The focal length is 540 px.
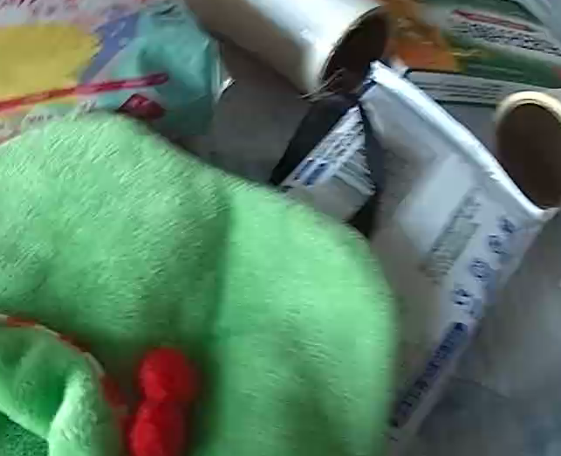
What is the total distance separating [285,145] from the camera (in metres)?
0.18

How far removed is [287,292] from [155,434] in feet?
0.13

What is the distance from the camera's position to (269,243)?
0.390ft

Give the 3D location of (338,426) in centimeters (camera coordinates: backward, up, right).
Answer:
(-10.4, -3.9, 1.3)

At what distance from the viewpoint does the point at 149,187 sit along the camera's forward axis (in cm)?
12.3

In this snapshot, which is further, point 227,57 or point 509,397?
point 227,57

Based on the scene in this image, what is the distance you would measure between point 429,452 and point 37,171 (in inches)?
4.84

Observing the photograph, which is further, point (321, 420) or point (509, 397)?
point (509, 397)

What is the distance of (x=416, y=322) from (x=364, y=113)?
6.9 cm

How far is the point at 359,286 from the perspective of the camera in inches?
4.34

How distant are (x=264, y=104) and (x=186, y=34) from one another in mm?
55

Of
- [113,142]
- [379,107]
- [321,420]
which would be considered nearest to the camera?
[321,420]

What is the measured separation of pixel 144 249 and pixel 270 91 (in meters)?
0.10

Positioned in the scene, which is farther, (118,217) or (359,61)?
(359,61)

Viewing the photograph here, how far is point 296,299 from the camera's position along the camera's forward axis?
0.11m

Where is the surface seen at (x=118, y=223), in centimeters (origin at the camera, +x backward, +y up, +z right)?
(-11.9, 0.2, -3.7)

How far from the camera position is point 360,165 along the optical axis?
0.508 ft

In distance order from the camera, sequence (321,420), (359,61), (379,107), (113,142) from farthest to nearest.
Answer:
1. (359,61)
2. (379,107)
3. (113,142)
4. (321,420)

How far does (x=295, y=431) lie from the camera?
101mm

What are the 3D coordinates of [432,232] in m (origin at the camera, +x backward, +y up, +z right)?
(-0.144, 0.000, 0.041)

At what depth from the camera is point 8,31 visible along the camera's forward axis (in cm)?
12.5

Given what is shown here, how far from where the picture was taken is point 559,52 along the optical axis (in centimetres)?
25.8
